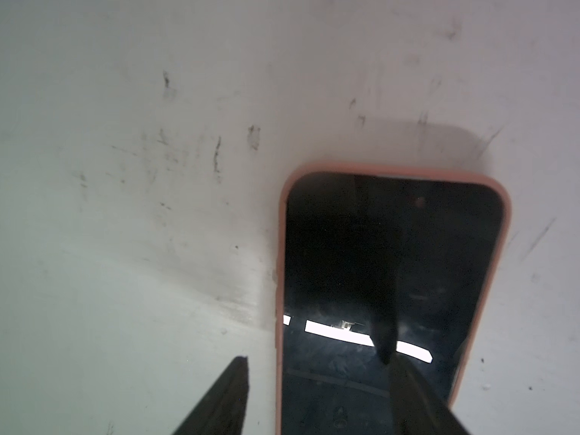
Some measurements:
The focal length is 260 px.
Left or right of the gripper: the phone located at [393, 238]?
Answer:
right
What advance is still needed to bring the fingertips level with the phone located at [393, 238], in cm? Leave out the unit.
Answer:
1.2
